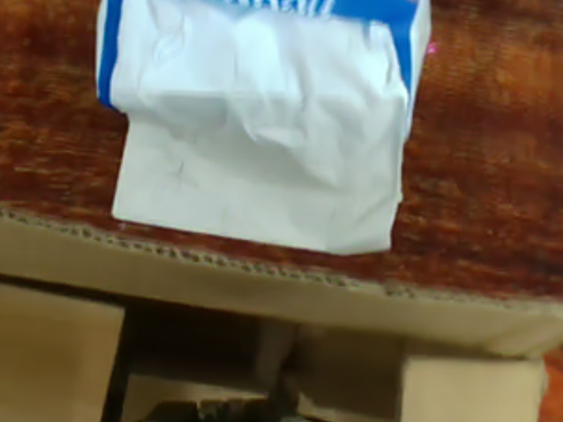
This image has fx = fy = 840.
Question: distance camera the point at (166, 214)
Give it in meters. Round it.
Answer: 0.41

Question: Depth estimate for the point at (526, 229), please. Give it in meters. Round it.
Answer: 0.44

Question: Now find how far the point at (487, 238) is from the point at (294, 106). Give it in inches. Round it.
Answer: 5

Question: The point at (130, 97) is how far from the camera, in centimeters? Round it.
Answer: 36

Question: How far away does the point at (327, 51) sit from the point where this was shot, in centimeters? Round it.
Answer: 37

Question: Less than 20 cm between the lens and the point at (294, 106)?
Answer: no

